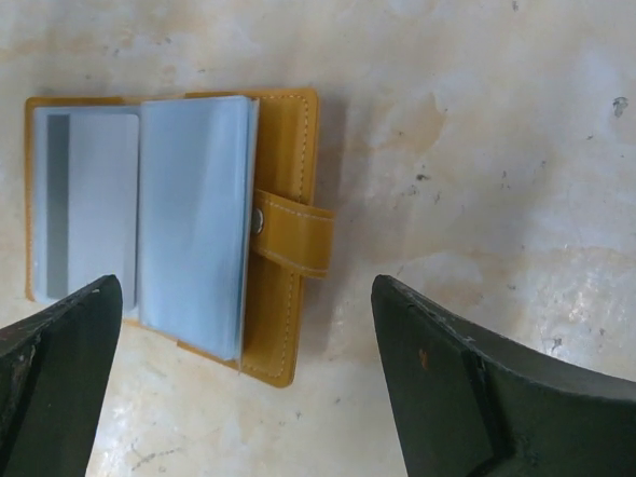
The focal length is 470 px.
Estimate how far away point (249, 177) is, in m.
0.155
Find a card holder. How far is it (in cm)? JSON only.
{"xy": [288, 242], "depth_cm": 14.9}
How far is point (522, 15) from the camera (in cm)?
14.7
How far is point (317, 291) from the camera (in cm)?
18.1
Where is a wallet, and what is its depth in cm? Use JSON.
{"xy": [168, 179], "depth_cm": 18.2}
